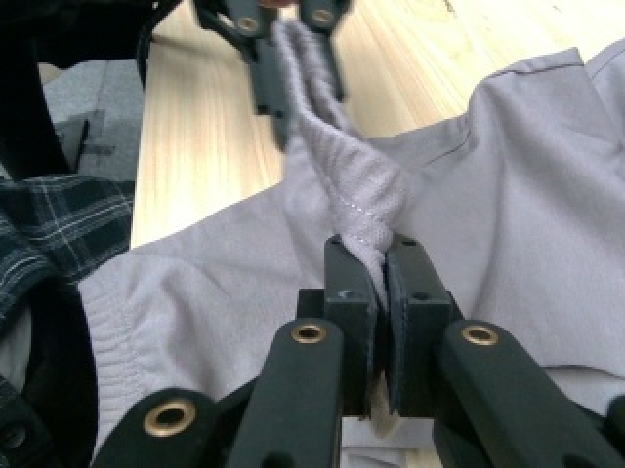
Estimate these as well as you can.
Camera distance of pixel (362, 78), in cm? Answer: 32
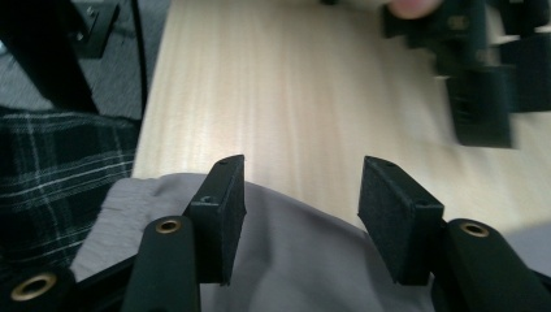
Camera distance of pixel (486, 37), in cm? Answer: 11
